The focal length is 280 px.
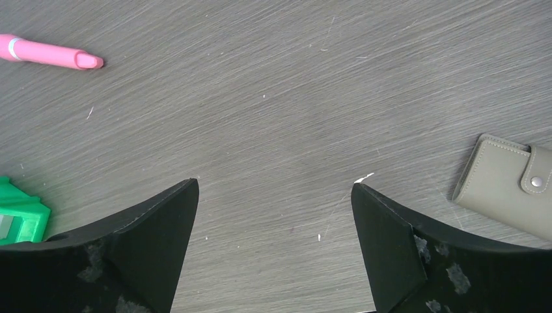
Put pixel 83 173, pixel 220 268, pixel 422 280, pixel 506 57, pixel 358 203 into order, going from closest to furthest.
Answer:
pixel 422 280, pixel 358 203, pixel 506 57, pixel 220 268, pixel 83 173

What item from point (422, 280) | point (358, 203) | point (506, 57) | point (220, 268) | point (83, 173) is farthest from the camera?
point (83, 173)

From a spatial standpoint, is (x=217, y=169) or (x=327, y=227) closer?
(x=327, y=227)

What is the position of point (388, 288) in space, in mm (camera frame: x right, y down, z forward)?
(40, 47, 101)

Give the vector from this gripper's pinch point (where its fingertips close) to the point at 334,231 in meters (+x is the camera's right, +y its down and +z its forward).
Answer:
(0.073, 0.073, 0.193)

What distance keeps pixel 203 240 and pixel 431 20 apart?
399 mm

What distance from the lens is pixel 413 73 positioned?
323 millimetres

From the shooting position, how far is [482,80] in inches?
11.87

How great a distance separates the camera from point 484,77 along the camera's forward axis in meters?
0.30

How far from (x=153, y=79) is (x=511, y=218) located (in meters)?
0.49

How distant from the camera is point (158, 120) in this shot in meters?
0.43

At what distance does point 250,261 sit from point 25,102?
0.51m

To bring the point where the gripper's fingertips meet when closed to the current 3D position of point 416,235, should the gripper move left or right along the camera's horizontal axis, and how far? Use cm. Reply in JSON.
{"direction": "right", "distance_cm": 4.4}

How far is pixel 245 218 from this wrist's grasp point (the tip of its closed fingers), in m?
0.24

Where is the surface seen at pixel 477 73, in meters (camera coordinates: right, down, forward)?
(0.217, -0.092, 0.303)

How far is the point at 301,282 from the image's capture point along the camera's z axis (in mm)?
353

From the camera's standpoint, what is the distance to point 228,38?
0.40 m

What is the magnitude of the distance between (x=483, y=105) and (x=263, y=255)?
31.1cm

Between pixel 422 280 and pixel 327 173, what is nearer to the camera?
pixel 422 280

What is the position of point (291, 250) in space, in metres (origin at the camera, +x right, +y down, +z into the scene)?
(0.017, 0.118, 0.358)

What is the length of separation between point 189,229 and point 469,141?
0.30 m

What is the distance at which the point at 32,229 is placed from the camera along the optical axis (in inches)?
17.70

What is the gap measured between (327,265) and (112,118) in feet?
1.30

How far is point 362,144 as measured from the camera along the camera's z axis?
0.34 meters

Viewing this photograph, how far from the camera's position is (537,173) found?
26.6 cm

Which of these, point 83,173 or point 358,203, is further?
point 83,173

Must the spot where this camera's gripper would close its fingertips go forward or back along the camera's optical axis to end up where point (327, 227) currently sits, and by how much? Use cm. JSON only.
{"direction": "forward", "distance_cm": 19.6}
